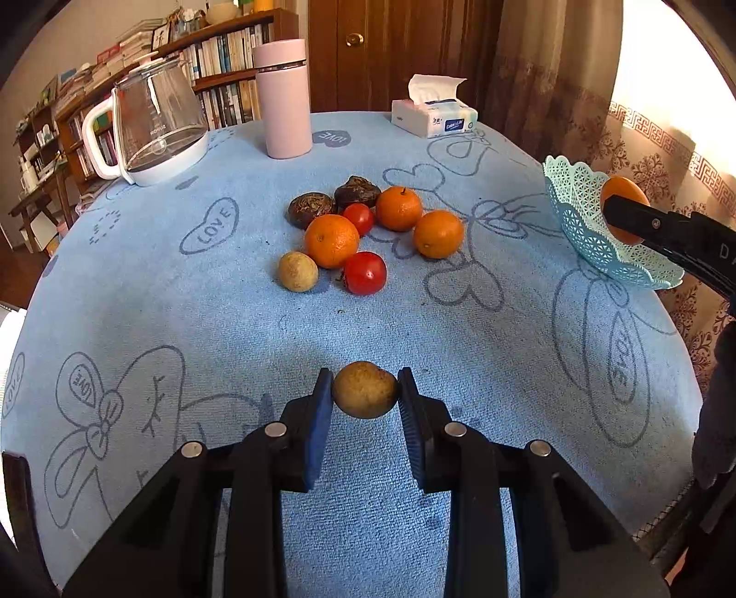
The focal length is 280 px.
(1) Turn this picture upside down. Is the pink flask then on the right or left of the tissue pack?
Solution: right
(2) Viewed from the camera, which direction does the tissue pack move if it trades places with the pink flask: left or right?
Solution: left
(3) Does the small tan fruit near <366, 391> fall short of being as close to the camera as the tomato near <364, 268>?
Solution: no
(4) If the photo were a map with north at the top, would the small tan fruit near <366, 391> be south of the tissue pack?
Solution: yes
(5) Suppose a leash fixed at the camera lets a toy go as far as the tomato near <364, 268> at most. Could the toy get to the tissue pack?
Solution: no
